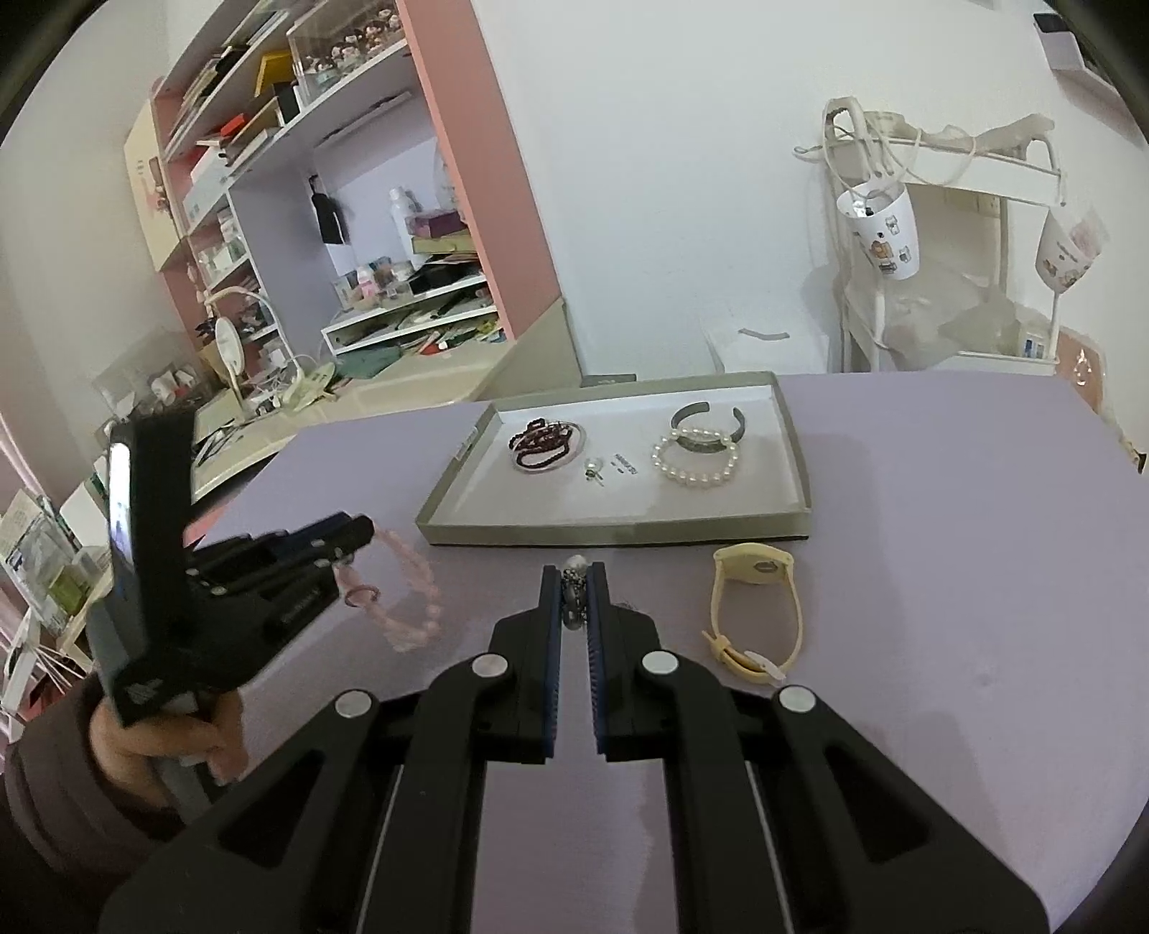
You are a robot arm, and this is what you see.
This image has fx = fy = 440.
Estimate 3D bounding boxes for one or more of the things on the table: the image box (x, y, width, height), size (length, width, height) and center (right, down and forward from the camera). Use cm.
- yellow wristband: [702, 543, 102, 142]; [6.8, 5.4, 3.8]; [9.6, 8.0, 21.2] cm

